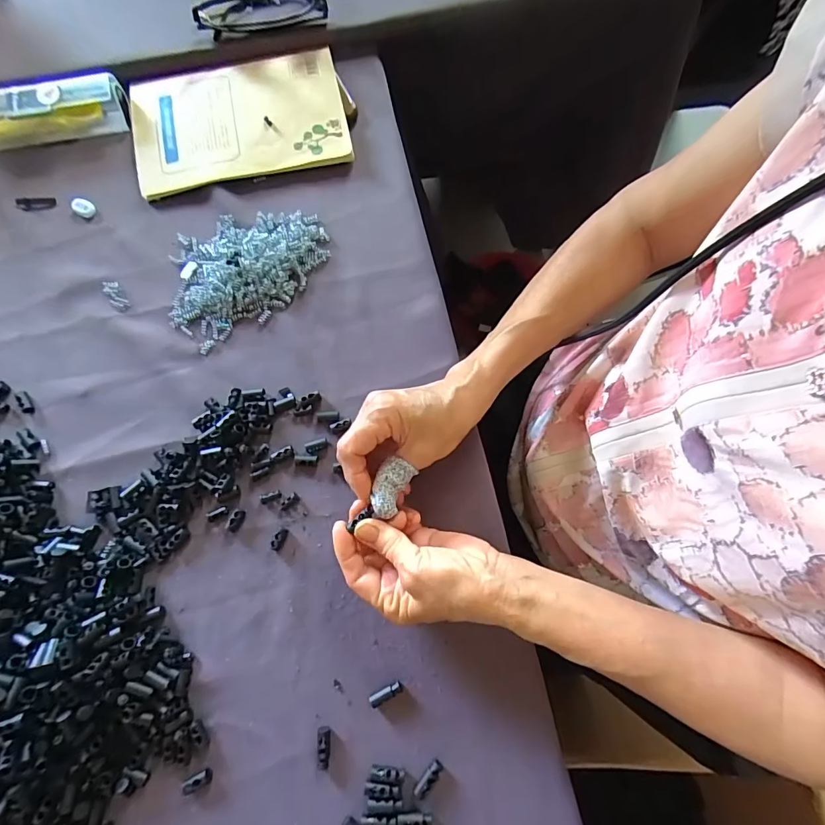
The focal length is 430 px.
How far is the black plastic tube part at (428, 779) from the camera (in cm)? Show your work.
Opposite edges: (440, 761), (415, 797)
True size ≈ 3.1 cm
Size in pixels = √((440 − 415)² + (797 − 761)²) = 44 px
Distance from the camera = focal length × true size ÷ size in pixels = 430 × 3.1 ÷ 44 = 30.3 cm
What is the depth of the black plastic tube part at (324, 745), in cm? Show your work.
Opposite edges: (324, 725), (322, 770)
True size ≈ 3.2 cm
Size in pixels = √((324 − 322)² + (770 − 725)²) = 45 px
Distance from the camera = focal length × true size ÷ size in pixels = 430 × 3.2 ÷ 45 = 30.6 cm
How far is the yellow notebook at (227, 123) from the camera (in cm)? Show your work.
Opposite edges: (133, 148), (345, 106)
True size ≈ 21.3 cm
Size in pixels = √((345 − 133)² + (148 − 106)²) = 216 px
Distance from the camera = focal length × true size ÷ size in pixels = 430 × 21.3 ÷ 216 = 42.4 cm
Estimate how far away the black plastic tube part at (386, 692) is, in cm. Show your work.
Opposite edges: (369, 704), (402, 683)
True size ≈ 2.9 cm
Size in pixels = √((402 − 369)² + (704 − 683)²) = 39 px
Distance from the camera = focal length × true size ÷ size in pixels = 430 × 2.9 ÷ 39 = 32.0 cm
